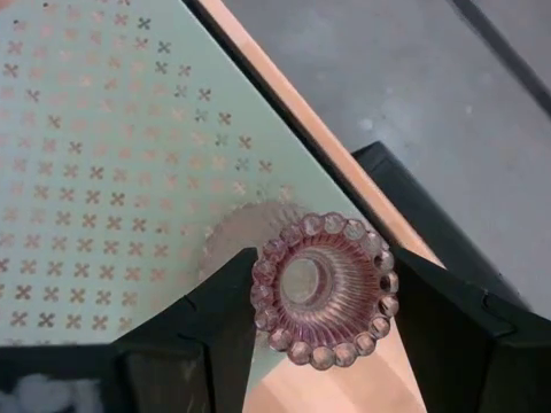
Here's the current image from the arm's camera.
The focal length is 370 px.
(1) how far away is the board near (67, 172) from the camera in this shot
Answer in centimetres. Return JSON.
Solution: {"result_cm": 18.3}
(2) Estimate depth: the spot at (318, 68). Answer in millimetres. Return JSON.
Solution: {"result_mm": 1207}
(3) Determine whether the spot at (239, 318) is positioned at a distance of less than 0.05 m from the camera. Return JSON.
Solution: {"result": false}
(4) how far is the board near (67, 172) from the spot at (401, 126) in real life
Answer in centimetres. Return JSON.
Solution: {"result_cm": 117.6}
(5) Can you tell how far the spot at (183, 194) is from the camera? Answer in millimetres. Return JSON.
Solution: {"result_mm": 187}
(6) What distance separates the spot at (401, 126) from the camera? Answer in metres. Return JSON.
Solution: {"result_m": 1.211}
